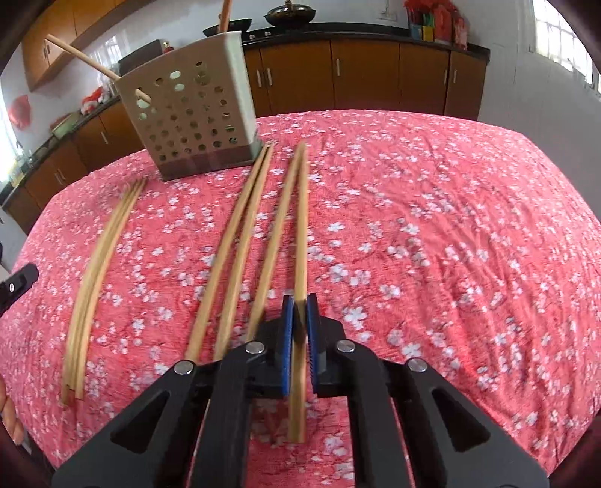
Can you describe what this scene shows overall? A robot gripper with two dark jaws reaches over a table covered in a red floral cloth, where several wooden sticks are laid out. A perforated holder stands at the far side of the table with sticks in it. Behind it are wooden kitchen cabinets under a dark countertop.
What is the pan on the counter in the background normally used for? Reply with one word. Cooking
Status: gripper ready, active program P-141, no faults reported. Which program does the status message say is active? The active program is P-141.
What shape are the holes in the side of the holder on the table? The holes are round.
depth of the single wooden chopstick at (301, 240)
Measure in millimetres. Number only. 152
